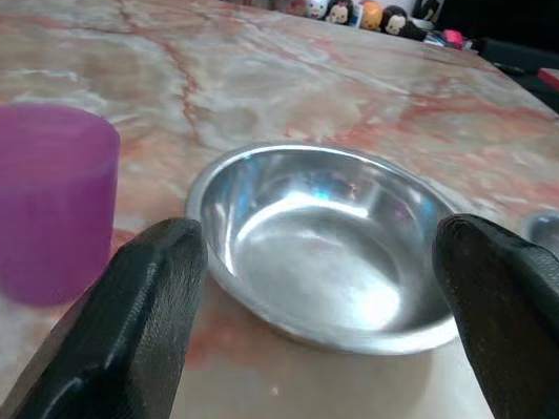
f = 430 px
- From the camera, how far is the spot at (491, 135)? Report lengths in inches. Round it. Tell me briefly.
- 21 inches or so.
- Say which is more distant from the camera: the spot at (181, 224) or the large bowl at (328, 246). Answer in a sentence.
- That's the large bowl at (328, 246).
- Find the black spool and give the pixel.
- I can't spot any black spool.
